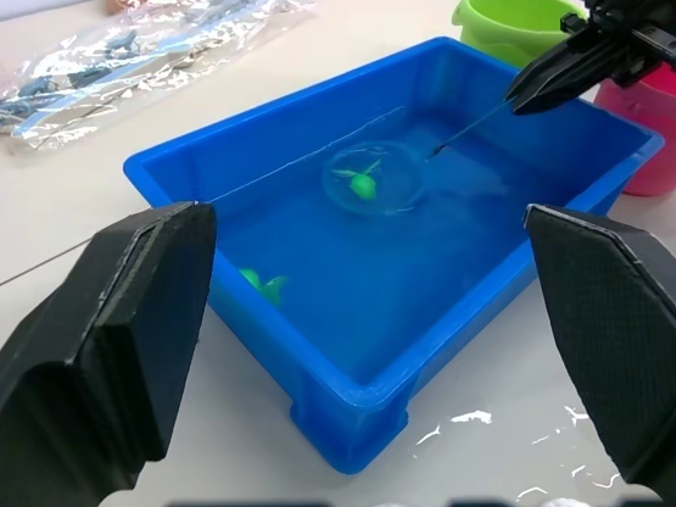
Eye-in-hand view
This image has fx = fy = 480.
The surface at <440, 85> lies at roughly 40.7 centimetres from the camera.
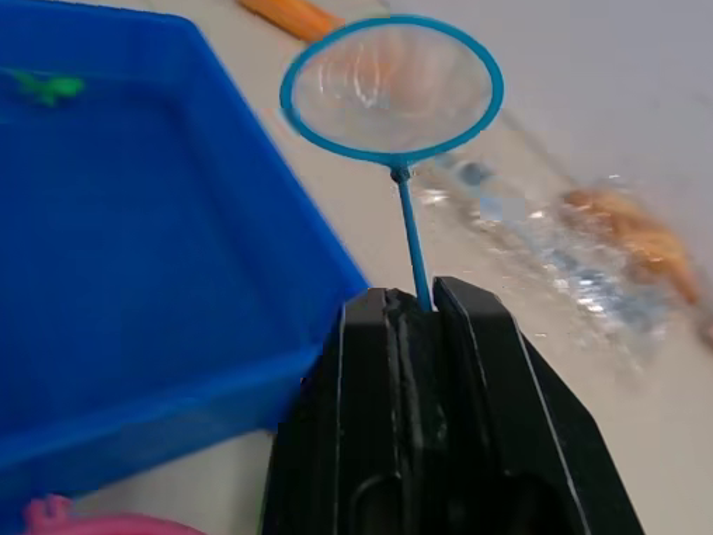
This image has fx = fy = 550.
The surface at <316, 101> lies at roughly 18.6 centimetres from the camera.
